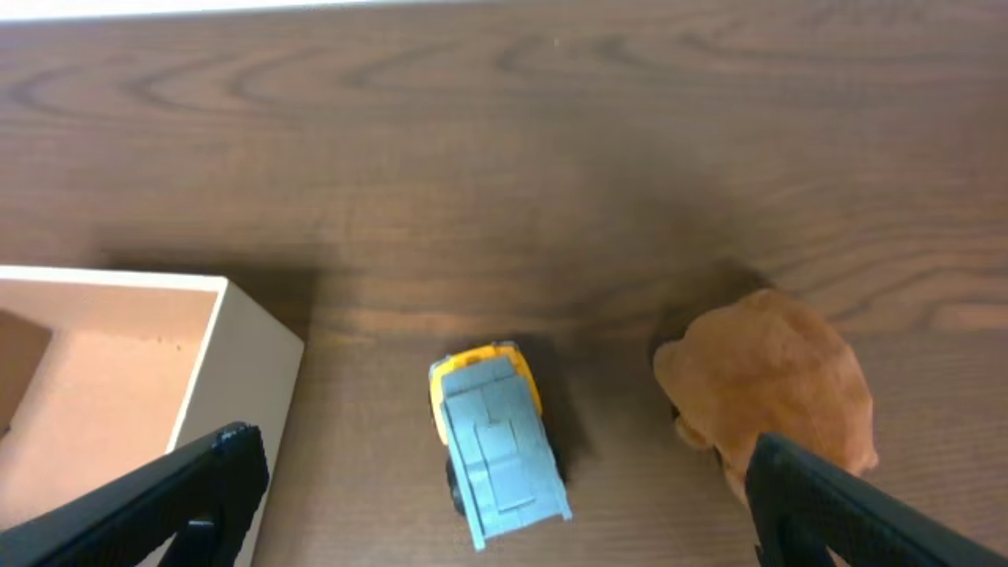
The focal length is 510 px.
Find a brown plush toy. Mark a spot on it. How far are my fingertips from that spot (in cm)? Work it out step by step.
Where the fingertips would meet: pixel (498, 468), depth ≈ 9.5 cm
Brown plush toy: pixel (758, 375), depth ≈ 24.3 cm
Ahead = object depth - fingertip depth = 24.3 - 9.5 = 14.8 cm
Right of the fingertips ≈ 12.4 cm
Down from the fingertips ≈ 1.0 cm
Straight-line distance = √(ahead² + right² + down²) = √(14.8² + 12.4² + 1.0²) = 19.3 cm
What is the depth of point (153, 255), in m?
0.38
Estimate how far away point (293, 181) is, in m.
0.41
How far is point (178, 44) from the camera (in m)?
0.48
